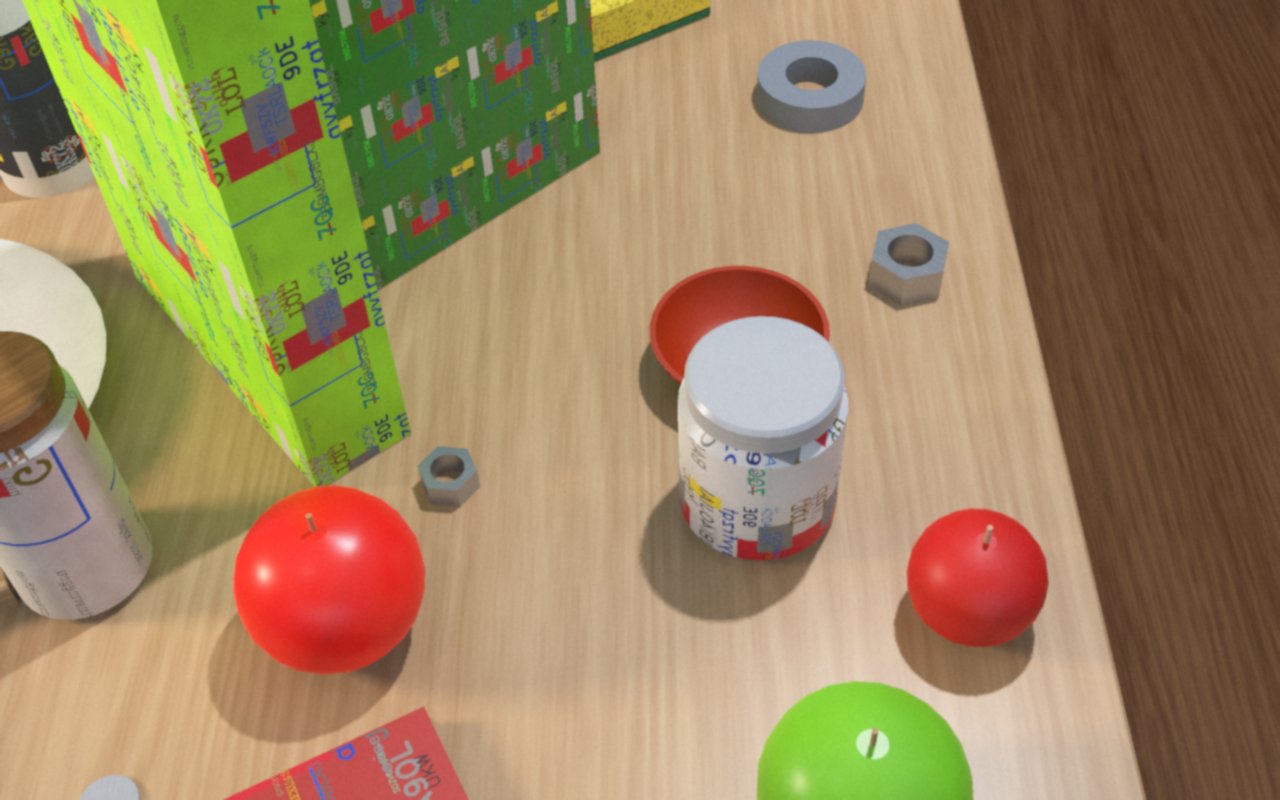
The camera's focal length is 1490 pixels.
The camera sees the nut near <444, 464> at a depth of 73.1 centimeters.
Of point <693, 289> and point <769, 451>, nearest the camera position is point <769, 451>.
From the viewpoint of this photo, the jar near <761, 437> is 62.5 centimeters away.
